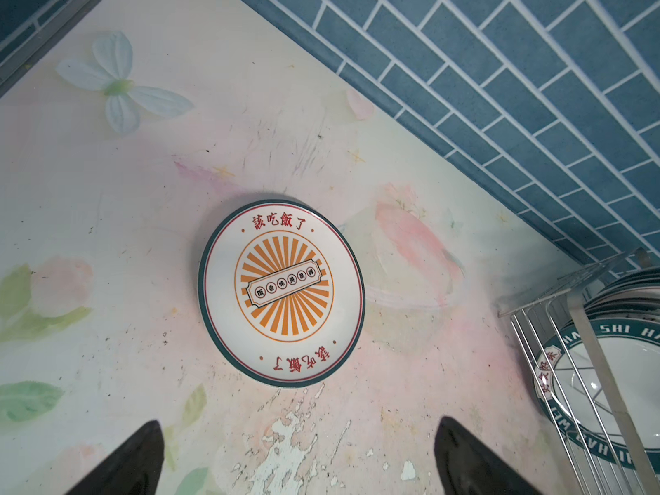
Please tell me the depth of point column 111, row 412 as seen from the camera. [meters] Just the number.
0.185
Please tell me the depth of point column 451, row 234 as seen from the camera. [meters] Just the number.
0.475
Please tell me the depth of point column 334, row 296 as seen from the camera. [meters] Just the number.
0.319
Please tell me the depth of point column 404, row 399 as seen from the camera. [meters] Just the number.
0.328
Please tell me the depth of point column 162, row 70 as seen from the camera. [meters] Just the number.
0.303
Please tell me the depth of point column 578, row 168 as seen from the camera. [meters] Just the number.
0.538
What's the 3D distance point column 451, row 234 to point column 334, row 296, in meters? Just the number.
0.254
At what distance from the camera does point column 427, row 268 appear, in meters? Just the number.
0.421
